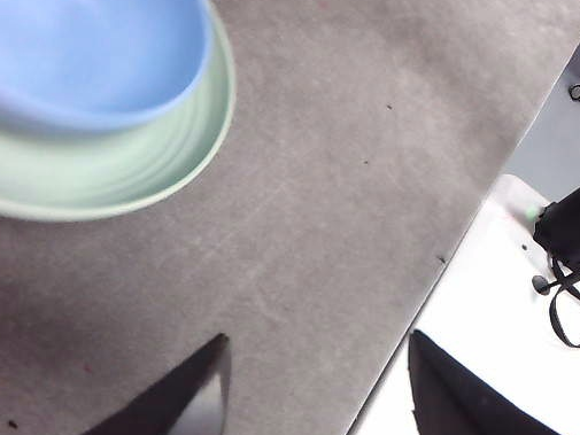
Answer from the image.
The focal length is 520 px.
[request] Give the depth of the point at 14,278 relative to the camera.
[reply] Roughly 306 millimetres.
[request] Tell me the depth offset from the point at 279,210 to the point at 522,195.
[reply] Roughly 108 millimetres.
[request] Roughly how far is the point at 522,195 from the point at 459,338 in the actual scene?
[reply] Roughly 184 millimetres.
